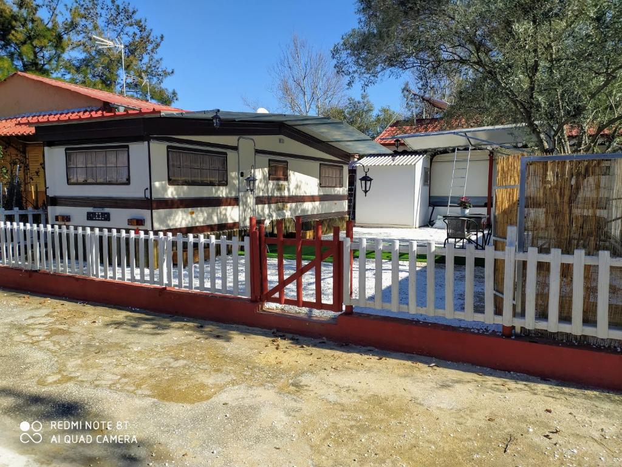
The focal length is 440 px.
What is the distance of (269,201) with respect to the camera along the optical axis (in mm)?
11727

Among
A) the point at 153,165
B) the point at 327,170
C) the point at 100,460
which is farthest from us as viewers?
the point at 327,170

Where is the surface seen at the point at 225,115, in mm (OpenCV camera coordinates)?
(-1487, -2048, 7742)

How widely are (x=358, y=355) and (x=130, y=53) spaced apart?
32033mm

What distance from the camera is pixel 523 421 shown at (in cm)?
310

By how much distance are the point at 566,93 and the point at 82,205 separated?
8.87m

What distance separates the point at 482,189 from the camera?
675 inches

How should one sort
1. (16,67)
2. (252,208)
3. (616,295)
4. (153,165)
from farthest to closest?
(16,67) > (252,208) > (153,165) > (616,295)

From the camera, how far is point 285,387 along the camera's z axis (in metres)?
3.67

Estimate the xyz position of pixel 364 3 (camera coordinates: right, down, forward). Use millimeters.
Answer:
(921, -3974, 7699)

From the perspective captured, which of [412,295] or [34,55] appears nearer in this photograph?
[412,295]

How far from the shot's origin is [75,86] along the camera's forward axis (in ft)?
43.9

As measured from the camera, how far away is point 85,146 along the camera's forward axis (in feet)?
28.8

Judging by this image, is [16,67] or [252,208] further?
[16,67]

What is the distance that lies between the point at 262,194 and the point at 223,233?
72.7 inches

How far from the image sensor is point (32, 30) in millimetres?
21891

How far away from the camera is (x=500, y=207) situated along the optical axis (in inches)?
175

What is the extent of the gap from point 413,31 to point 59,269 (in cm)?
665

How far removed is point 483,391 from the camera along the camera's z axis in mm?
3549

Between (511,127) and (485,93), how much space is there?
150cm

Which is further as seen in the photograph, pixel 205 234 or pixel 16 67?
pixel 16 67

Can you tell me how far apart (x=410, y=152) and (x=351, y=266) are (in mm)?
13828

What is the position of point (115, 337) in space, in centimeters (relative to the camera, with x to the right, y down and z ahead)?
(-216, 115, 492)
